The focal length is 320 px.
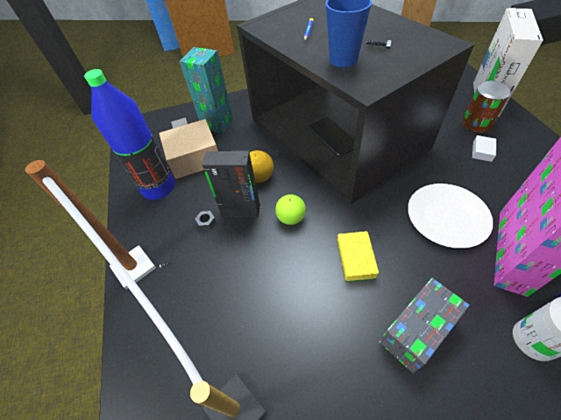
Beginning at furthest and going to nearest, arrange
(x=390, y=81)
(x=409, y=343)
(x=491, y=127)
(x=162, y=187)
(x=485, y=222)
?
(x=491, y=127) → (x=162, y=187) → (x=485, y=222) → (x=390, y=81) → (x=409, y=343)

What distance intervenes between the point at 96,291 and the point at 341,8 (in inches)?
58.11

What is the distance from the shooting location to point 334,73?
601mm

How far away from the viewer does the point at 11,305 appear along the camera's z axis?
4.747 feet

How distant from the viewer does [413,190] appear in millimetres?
765

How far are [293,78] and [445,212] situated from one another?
55.2 cm

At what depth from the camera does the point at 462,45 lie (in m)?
0.625

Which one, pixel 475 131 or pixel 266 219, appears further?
pixel 475 131

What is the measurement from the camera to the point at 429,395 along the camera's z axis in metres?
0.518

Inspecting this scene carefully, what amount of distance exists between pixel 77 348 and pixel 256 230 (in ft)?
3.593

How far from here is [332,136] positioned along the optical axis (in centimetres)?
85.9

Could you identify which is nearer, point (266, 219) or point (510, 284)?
point (510, 284)

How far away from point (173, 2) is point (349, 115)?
199.0cm

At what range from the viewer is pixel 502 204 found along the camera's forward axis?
0.723 metres

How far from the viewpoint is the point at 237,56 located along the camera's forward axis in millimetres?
2596

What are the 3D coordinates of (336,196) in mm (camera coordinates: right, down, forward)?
(133, -32, 771)

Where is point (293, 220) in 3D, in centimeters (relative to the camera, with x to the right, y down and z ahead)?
(2.7, 2.4, 69.7)
